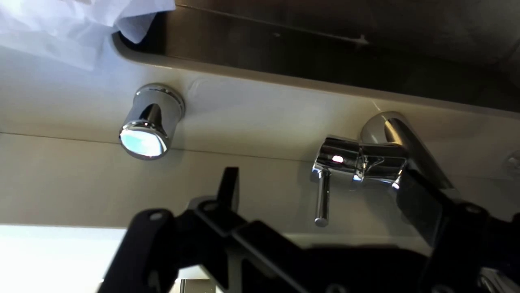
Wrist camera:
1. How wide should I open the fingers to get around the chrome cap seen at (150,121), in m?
About 0.040 m across.
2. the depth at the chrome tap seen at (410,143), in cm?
About 29.5 cm.
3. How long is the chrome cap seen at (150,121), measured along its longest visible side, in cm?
It comes to about 7.1 cm.
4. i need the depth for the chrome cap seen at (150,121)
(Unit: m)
It's roughly 0.244 m from the lens.
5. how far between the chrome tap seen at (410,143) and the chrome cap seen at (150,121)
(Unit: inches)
Close to 9.6 in.
